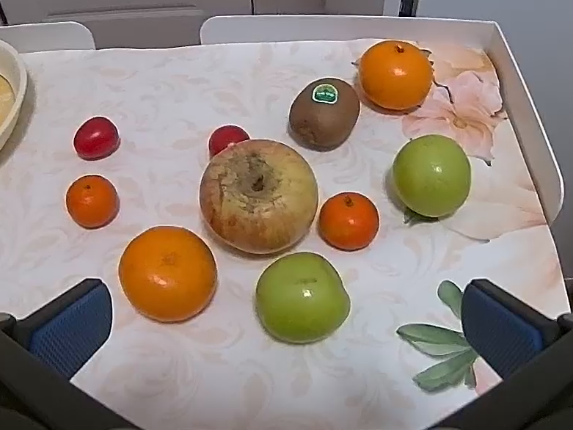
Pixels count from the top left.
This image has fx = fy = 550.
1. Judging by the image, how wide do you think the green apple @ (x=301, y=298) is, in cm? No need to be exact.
5 cm
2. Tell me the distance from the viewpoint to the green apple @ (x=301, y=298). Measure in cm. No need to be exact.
29 cm
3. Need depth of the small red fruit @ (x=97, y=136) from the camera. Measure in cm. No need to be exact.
40 cm
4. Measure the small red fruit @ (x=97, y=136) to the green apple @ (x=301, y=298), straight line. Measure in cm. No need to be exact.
21 cm
